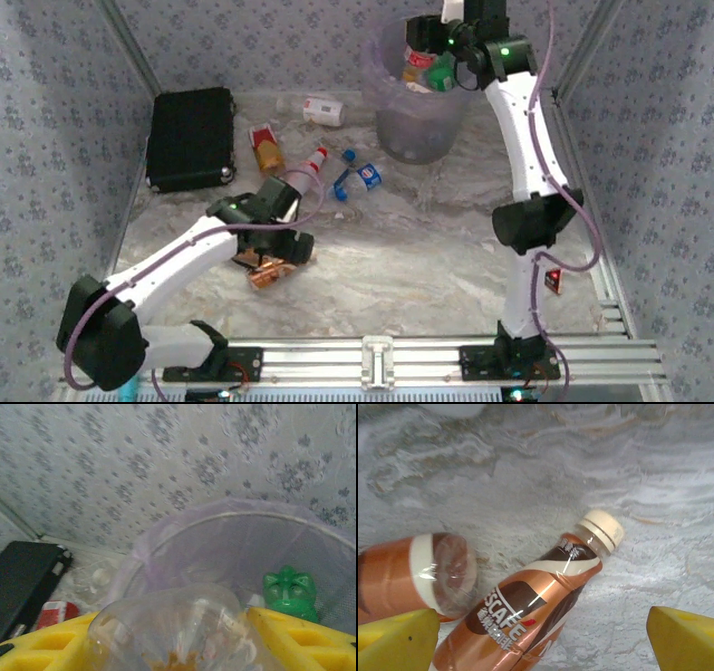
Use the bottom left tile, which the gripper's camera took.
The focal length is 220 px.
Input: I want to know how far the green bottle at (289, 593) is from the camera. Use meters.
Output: 0.264 m
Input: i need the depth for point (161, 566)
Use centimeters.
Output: 25.5 cm
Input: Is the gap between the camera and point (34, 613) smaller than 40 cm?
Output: No
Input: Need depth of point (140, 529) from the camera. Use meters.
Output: 0.509 m
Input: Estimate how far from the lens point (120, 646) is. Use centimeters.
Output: 6.2 cm
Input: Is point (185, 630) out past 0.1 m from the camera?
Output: No
